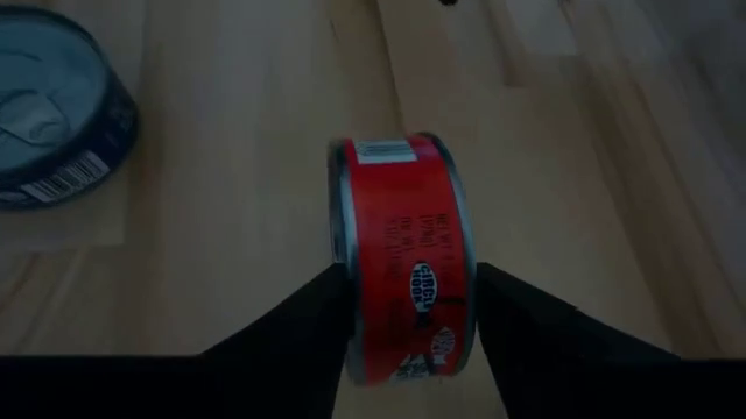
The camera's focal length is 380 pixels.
the red can z distance from camera (inches) = 4
